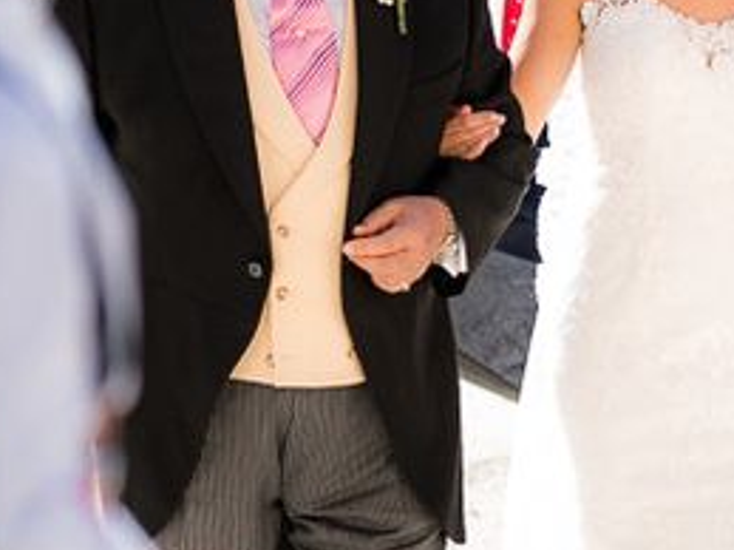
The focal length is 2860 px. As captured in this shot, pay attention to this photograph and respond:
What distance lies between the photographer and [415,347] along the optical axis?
426cm

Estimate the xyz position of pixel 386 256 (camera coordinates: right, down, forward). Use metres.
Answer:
(0.03, -0.03, 4.13)

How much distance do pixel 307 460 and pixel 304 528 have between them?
14 cm

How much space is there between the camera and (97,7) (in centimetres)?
420

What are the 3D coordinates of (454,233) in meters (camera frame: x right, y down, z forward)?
(0.13, -0.06, 4.23)

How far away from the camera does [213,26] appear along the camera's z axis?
4.15m

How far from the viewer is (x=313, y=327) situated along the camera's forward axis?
13.9 ft

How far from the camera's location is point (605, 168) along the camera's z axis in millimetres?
4909

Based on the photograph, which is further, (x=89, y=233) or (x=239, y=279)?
(x=239, y=279)

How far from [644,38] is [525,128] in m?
0.43

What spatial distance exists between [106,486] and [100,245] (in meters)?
0.40

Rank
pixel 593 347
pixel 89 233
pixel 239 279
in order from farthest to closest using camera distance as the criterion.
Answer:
pixel 593 347 → pixel 239 279 → pixel 89 233

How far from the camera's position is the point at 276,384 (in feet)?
13.9

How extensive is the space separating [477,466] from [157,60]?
2651mm

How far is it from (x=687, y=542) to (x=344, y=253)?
39.8 inches

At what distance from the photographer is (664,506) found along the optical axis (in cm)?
488

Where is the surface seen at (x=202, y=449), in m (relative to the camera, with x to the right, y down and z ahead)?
(-0.24, 0.26, 4.25)

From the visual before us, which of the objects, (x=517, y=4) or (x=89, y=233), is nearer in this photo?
(x=89, y=233)

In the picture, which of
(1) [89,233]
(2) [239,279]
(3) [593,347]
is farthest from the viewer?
(3) [593,347]

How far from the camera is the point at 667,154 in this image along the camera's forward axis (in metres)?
4.85

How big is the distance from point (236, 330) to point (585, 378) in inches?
37.6

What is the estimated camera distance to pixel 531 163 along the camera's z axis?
4368 millimetres

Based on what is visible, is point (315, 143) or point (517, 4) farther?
point (517, 4)
